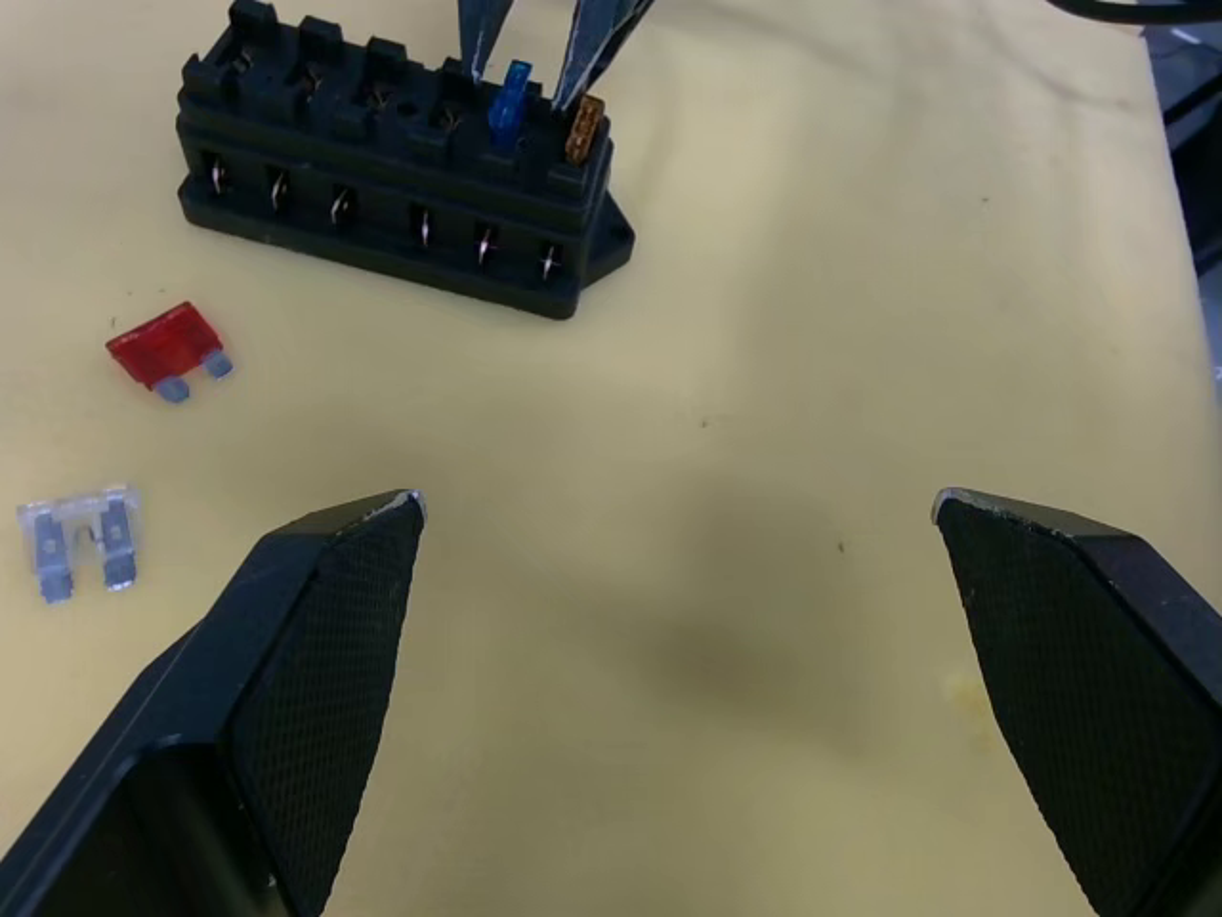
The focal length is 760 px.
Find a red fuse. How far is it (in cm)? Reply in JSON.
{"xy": [167, 350], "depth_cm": 15.9}
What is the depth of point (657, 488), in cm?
16.8
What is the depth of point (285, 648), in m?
0.062
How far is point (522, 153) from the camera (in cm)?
16.9
